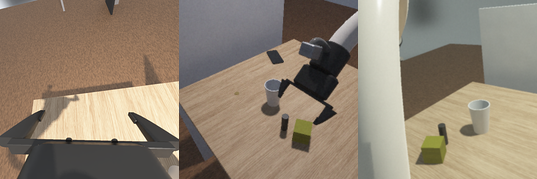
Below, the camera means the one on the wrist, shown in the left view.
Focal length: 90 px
Operator: What's the camera's distance to the point at (39, 108)?
Robot: 0.43 m.
Operator: What's the camera's distance to the point at (56, 80)?
Robot: 1.60 m.
Operator: What's the camera's distance to the point at (165, 159)?
Robot: 0.35 m.
Operator: What's the camera's distance to the point at (123, 71)?
Robot: 1.62 m.
